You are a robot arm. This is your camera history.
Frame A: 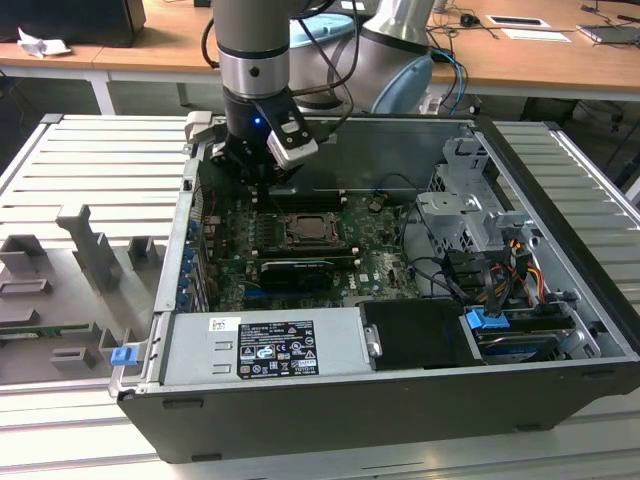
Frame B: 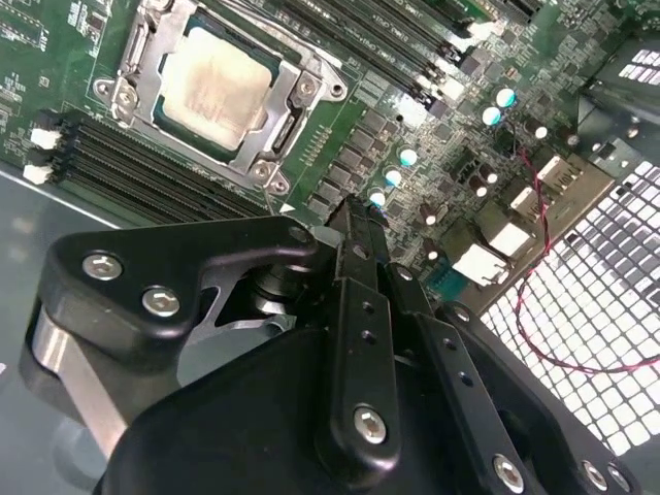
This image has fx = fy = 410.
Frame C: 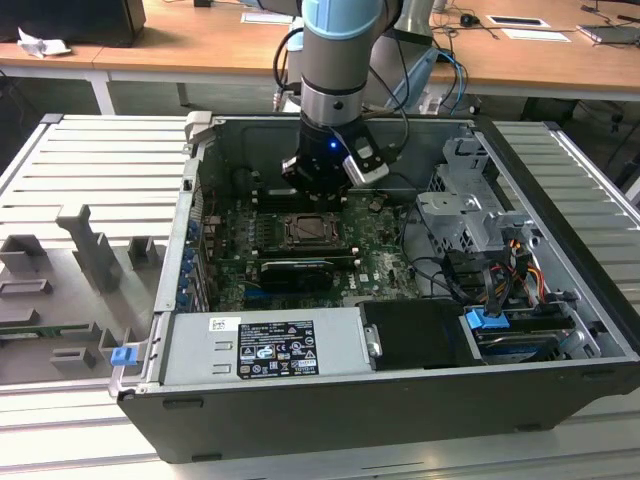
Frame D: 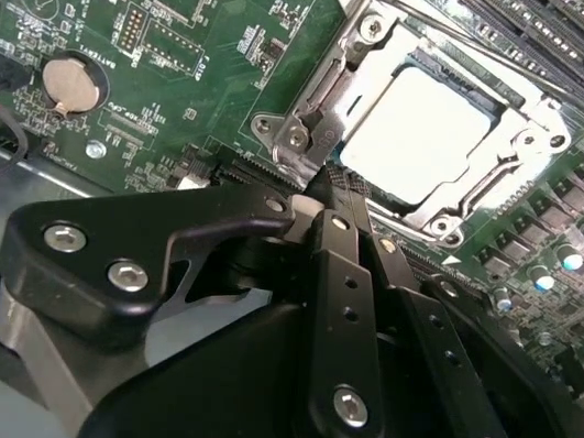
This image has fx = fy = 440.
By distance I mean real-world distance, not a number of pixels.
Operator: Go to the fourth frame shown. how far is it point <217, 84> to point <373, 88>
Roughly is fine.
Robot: About 6 cm
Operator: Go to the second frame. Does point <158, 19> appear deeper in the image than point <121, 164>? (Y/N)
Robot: N
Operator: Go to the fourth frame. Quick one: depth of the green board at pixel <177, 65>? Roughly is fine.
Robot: About 16 cm
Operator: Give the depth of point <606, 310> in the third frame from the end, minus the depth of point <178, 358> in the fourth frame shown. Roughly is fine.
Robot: 8 cm
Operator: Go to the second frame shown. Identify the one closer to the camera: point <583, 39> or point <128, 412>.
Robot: Point <128, 412>
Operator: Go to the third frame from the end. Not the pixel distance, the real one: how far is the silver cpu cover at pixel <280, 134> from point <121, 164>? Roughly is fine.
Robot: About 8 cm
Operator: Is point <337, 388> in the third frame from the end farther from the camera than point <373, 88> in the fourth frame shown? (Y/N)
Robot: N
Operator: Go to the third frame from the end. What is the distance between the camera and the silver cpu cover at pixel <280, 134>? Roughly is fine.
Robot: About 19 cm
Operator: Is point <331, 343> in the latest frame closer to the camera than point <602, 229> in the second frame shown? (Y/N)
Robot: Y
